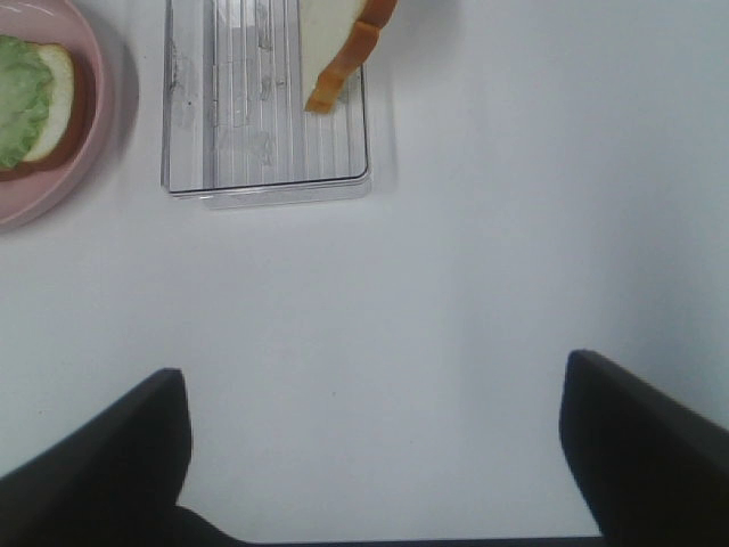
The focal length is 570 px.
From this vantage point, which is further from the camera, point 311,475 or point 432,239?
point 432,239

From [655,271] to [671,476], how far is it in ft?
1.060

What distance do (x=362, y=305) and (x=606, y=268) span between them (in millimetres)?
161

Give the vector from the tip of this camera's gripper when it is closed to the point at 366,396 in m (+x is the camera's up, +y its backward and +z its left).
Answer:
(-0.061, -0.250, -0.001)

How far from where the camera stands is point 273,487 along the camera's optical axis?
1.190 ft

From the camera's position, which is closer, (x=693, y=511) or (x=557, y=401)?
(x=693, y=511)

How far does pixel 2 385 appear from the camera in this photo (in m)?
0.394

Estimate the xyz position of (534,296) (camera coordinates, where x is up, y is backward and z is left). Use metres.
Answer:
(-0.029, -0.374, -0.112)

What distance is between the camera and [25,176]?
415 mm

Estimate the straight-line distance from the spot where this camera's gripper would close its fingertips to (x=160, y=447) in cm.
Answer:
4.1

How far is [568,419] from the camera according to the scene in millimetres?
117

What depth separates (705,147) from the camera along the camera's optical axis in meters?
0.385

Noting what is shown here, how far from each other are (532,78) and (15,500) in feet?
1.322

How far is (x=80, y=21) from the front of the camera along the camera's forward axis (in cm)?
41.7

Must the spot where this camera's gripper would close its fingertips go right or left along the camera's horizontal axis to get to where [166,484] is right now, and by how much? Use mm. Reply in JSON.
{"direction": "left", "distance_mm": 37}

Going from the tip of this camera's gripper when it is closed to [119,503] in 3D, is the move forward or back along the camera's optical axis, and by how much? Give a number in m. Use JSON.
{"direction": "back", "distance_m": 0.031}

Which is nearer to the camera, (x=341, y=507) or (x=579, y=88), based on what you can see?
(x=341, y=507)

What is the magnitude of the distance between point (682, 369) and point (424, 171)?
207 mm

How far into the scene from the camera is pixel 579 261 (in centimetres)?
37.7

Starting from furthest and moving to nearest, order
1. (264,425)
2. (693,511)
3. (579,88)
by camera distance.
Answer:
(579,88)
(264,425)
(693,511)

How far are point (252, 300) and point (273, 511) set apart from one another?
0.441 ft

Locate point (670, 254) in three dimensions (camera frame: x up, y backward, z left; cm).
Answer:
(-0.1, -37.3, -19.8)

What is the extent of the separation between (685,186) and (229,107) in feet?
1.053

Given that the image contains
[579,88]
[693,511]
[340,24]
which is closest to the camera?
[693,511]

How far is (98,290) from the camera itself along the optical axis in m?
0.403

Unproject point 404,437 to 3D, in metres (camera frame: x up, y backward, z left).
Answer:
(-0.117, -0.362, -0.026)

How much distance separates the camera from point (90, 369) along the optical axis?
391 millimetres
